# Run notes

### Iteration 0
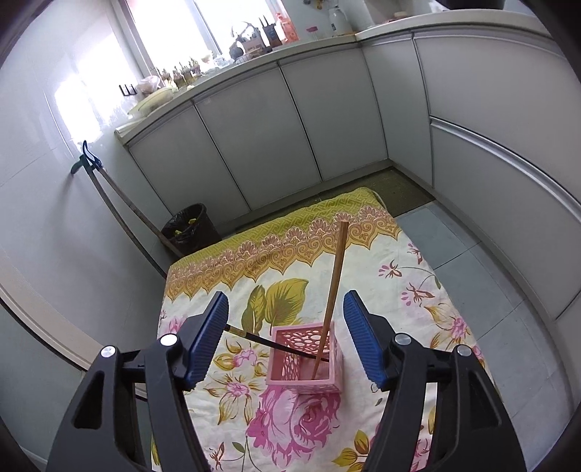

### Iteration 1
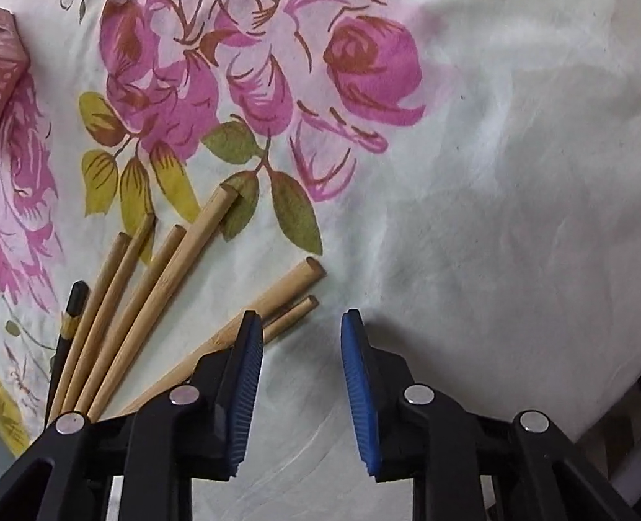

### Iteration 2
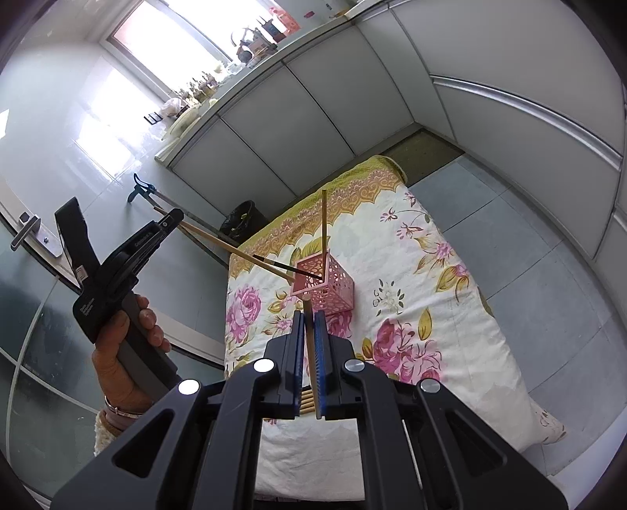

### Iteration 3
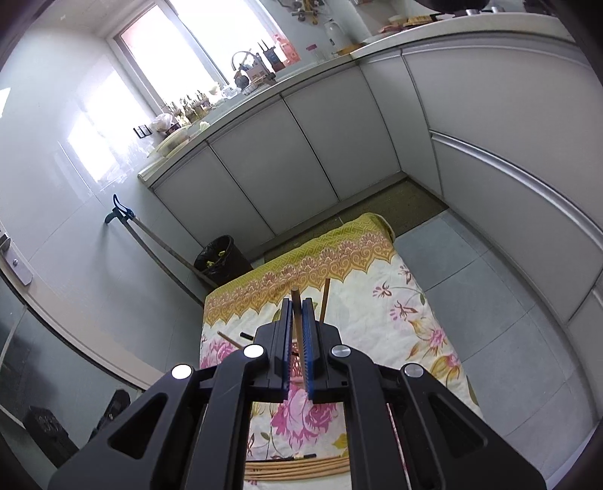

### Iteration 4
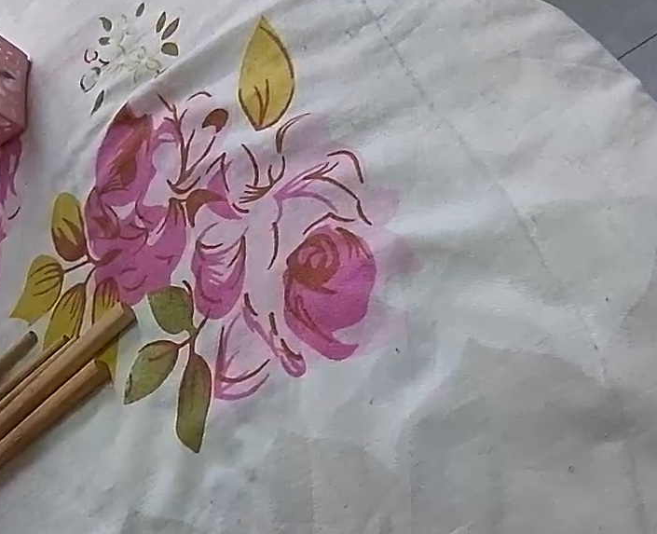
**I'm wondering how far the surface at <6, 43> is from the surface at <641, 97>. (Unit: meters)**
0.308

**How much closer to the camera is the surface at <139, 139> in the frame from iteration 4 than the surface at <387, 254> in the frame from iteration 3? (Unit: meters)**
0.298

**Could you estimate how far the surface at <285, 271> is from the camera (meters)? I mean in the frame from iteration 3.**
0.661

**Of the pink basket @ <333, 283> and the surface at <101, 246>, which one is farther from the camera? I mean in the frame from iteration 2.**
surface at <101, 246>

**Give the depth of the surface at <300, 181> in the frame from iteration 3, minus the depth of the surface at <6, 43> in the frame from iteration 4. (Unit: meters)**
0.848

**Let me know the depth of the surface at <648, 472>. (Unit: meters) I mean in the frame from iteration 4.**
0.118

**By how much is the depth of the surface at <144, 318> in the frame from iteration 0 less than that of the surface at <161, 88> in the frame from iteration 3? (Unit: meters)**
0.568

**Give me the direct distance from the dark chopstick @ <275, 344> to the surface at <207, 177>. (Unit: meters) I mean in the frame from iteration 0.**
0.939

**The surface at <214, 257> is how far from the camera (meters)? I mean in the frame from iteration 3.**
1.184

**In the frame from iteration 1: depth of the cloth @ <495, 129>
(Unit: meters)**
0.103

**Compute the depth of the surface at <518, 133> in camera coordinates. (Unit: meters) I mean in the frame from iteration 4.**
0.163

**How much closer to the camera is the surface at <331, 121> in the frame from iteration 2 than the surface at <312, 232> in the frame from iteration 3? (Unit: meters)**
0.222

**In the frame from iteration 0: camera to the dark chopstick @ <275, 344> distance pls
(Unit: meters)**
0.239

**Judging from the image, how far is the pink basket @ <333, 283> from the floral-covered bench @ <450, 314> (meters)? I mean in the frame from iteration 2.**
0.197

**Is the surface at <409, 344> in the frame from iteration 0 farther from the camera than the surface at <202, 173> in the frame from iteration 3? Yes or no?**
No

